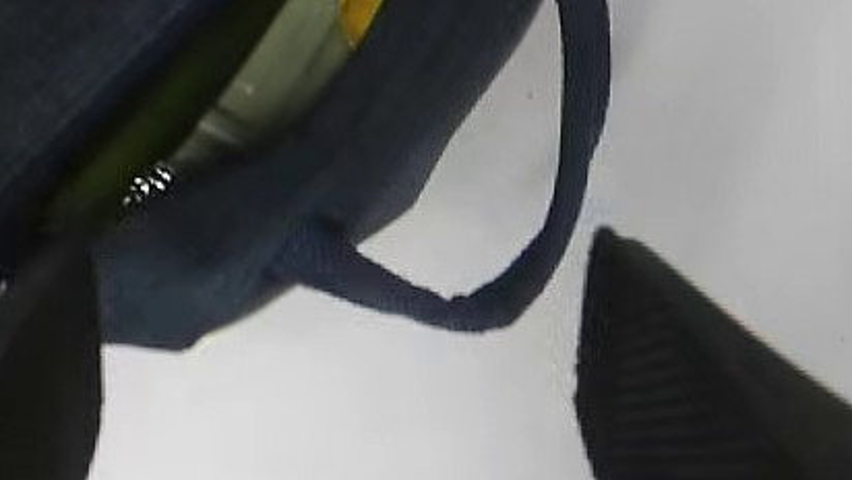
Suppose a camera move to centre the pale green lunch box lid located at (276, 81) is too large. Which side of centre will the pale green lunch box lid located at (276, 81) end up on, left or right?
Answer: Right
Does the left side of the frame lie nearer to the pale green lunch box lid located at (276, 81) than the right side does?
Answer: Yes
